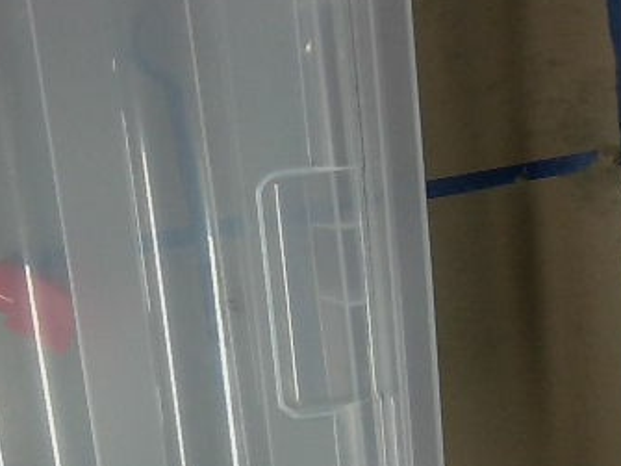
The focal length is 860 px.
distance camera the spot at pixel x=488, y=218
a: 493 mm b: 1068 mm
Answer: a
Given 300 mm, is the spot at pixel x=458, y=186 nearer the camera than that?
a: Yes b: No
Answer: b
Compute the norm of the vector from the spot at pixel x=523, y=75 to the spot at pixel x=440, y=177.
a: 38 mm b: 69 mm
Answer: b
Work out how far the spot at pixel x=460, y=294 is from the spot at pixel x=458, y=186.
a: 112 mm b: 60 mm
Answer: b
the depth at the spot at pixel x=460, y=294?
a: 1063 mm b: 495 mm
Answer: b
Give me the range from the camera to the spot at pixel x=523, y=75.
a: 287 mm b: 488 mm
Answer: b
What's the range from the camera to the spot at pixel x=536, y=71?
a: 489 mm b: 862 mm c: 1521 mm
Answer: a
